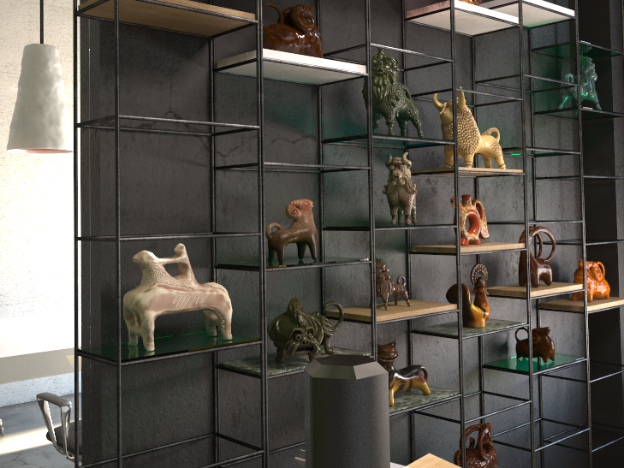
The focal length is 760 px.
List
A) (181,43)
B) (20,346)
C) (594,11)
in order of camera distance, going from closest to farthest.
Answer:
(20,346) → (181,43) → (594,11)

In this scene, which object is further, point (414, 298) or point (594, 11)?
point (594, 11)

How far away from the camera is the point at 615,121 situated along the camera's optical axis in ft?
13.5

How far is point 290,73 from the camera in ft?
8.68

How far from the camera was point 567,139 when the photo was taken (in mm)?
4136

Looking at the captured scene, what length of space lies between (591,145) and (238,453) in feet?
8.85

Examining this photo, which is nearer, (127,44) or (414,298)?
(127,44)

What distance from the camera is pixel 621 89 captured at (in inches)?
164

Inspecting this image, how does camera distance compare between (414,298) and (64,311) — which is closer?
(64,311)

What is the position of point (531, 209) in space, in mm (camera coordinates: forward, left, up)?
(3895, -1136, 129)

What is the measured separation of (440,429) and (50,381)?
1796 mm

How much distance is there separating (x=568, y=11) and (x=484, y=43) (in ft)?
1.51

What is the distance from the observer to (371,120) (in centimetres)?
271

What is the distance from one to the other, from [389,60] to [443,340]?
1308 millimetres

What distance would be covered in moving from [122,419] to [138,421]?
5 centimetres

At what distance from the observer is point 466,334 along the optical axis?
3.10 m

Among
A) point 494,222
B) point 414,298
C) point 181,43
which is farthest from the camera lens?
point 494,222

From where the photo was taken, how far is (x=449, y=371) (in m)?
3.45

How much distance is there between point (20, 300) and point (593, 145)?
3.21m

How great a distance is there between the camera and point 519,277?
11.9 ft

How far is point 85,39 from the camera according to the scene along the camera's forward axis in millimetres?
2339

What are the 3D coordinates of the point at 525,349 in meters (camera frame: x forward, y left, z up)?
(3.66, -1.02, -0.55)

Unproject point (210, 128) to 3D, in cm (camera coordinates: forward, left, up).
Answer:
(257, 34, 36)
